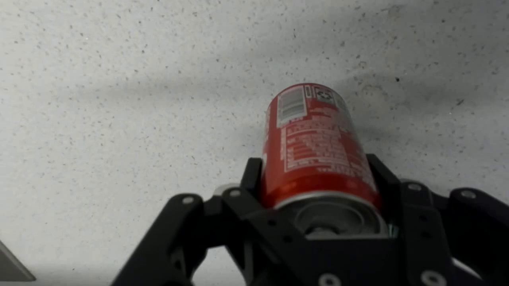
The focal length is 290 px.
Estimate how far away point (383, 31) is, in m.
0.213
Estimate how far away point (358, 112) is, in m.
0.253
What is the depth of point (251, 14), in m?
0.217
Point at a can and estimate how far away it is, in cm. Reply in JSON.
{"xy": [319, 188], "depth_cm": 11.9}
